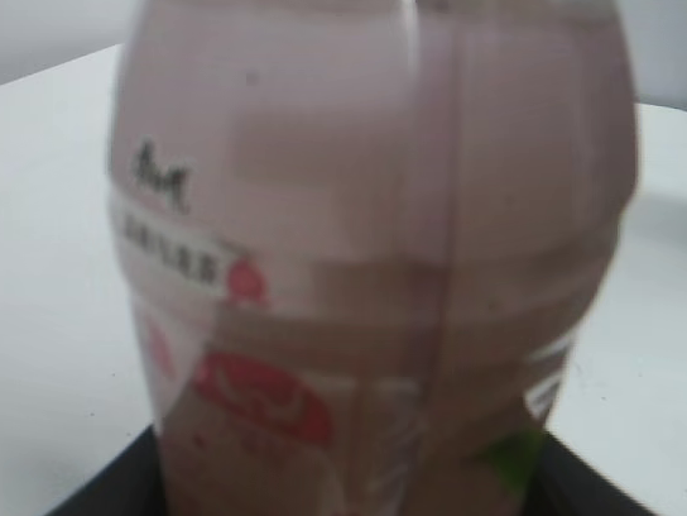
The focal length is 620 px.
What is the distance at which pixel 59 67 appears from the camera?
44.3 centimetres

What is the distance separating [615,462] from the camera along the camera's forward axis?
0.676 feet

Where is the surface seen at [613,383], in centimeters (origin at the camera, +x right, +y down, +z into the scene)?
(10.0, 4.7, 23.4)

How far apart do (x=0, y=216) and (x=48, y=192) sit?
29 millimetres

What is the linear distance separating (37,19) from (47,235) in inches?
10.39

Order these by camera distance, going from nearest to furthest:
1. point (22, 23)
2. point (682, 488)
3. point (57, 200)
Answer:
1. point (682, 488)
2. point (57, 200)
3. point (22, 23)

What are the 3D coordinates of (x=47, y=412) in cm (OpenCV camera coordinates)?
(-10.0, 5.2, 20.8)

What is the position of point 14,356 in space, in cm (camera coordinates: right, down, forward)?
(-12.0, 3.6, 22.6)

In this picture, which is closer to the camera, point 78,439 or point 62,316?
point 78,439

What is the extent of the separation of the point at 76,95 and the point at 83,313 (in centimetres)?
21.9

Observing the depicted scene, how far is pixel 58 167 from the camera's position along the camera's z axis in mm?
335

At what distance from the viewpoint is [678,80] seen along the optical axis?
1.387 feet

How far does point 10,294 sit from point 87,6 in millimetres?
315

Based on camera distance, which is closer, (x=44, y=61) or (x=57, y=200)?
(x=57, y=200)

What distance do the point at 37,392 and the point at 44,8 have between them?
363 mm

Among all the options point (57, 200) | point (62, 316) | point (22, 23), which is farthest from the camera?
point (22, 23)

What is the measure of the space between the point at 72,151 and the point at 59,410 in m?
0.189

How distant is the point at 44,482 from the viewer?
0.616 ft

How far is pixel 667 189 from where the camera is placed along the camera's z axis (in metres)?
0.346

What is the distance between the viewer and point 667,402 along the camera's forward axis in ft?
0.746

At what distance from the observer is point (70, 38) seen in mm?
483

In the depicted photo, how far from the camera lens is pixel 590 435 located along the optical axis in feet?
0.705

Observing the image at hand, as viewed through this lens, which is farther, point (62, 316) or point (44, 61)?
point (44, 61)
